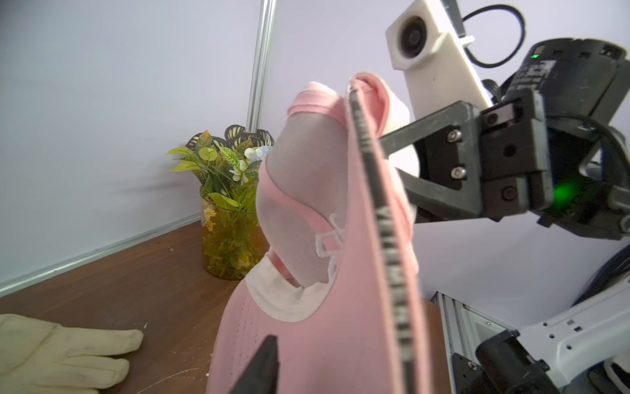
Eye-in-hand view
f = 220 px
**Question:** How far away from the viewer does the spot at pixel (541, 365) sit?
**Answer:** 29.8 cm.

**Question:** Is it the spot at pixel (455, 376) or the spot at pixel (437, 301) that's farther from the camera?
**Answer:** The spot at pixel (437, 301).

**Question:** From the camera, how far is the spot at pixel (429, 293)?
**Answer:** 63.6 cm.

**Question:** In terms of depth, which comes first from the camera: the spot at pixel (180, 325) or the spot at pixel (116, 353)?
**Answer:** The spot at pixel (116, 353).

